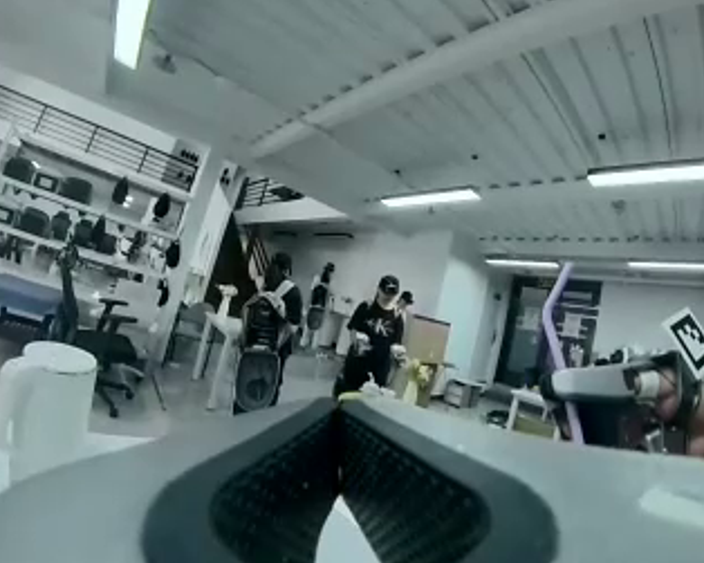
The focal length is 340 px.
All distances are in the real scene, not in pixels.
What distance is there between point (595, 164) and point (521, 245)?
2492 mm

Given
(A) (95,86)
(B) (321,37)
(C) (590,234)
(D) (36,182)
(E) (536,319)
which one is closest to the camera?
(B) (321,37)

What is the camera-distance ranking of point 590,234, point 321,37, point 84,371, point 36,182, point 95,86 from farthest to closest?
point 590,234
point 95,86
point 36,182
point 321,37
point 84,371

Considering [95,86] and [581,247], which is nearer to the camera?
[95,86]

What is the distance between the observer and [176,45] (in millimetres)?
2131

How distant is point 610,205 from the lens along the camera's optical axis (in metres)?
3.154

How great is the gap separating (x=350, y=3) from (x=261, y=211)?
4417mm

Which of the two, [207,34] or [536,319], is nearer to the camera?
[207,34]

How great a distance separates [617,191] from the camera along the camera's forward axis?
109.25 inches

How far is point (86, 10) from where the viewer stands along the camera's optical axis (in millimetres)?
1634

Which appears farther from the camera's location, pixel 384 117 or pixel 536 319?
pixel 536 319

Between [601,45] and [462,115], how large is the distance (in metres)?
1.177

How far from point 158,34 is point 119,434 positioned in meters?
2.952

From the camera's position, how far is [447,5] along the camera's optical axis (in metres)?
1.449

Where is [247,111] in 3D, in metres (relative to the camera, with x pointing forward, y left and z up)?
(3.094, 1.065, 1.733)

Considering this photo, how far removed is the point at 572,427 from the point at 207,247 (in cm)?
596.0

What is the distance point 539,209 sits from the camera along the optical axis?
3794 millimetres

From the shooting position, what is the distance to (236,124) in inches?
135.44

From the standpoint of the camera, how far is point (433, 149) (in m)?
3.073

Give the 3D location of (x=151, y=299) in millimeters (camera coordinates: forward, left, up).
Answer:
(2921, 1882, -210)

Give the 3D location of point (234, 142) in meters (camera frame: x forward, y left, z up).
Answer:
(3.796, 1.451, 1.696)

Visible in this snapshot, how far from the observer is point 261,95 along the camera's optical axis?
263.9 centimetres

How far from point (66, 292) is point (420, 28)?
111.81 inches
